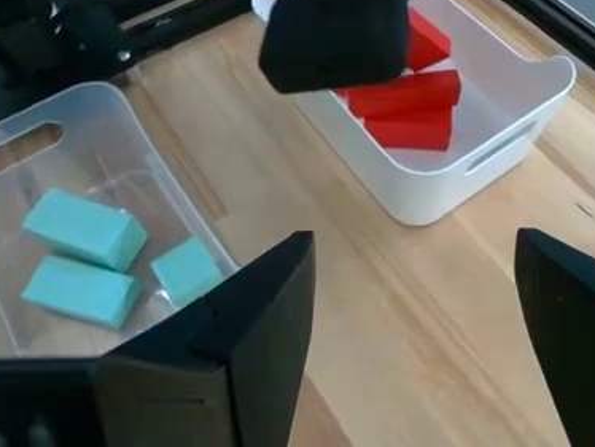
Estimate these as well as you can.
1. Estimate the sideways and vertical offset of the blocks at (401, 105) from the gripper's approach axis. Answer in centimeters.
0.9 cm to the right; 3.3 cm down
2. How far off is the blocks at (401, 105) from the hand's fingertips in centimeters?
approximately 25.5 cm
